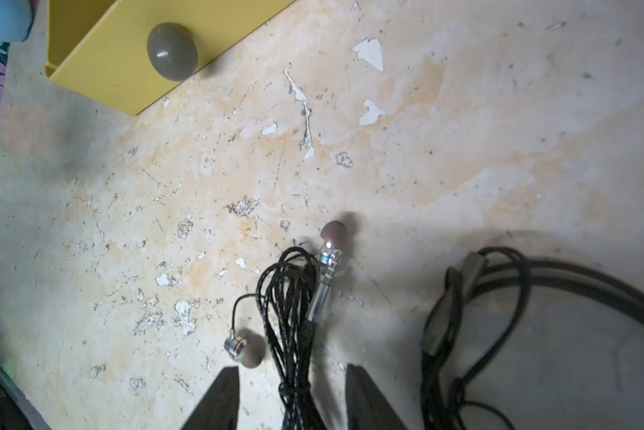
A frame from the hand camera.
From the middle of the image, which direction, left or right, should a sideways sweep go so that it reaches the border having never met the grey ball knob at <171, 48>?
right
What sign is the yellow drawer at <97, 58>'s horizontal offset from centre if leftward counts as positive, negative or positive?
positive
